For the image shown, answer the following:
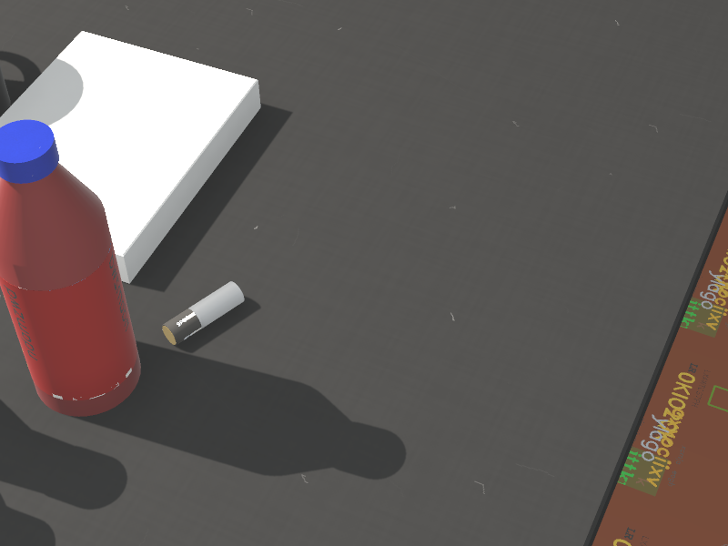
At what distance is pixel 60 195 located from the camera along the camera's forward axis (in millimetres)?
598

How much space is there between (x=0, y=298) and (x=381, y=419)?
24.5 cm

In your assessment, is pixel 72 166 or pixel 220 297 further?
pixel 72 166

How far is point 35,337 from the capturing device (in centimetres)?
64.7

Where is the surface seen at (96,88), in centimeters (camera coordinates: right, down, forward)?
(-18.0, -12.4, 84.4)

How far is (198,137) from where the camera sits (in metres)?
0.810

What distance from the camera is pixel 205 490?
663 millimetres

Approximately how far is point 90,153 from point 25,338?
0.601 ft

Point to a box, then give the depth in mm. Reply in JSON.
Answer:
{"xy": [137, 132], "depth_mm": 814}

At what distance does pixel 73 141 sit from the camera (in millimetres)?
809

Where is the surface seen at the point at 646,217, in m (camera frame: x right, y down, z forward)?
(0.179, -0.035, 0.794)

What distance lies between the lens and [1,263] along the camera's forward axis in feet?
2.004

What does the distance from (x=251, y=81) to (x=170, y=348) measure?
0.214 m

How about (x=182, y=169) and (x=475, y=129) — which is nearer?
(x=182, y=169)

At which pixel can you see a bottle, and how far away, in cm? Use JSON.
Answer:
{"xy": [62, 278], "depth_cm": 61.4}

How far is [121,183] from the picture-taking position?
782 mm

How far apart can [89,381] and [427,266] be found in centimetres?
21.8

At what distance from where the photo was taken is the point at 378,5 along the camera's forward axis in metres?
0.945

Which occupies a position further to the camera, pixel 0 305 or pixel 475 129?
pixel 475 129
